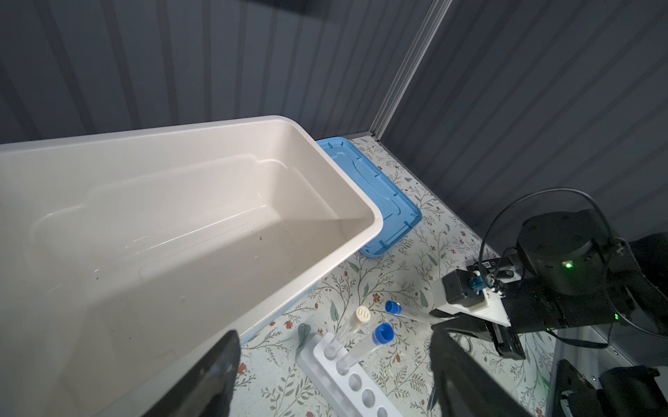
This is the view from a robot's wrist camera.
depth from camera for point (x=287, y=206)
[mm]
432mm
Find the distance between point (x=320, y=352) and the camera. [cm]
29.8cm
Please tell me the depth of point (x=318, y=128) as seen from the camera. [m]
0.695m
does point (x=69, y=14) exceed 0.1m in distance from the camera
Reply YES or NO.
YES
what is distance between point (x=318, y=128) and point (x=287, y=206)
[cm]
34.4cm
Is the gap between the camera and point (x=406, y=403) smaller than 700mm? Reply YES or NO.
YES
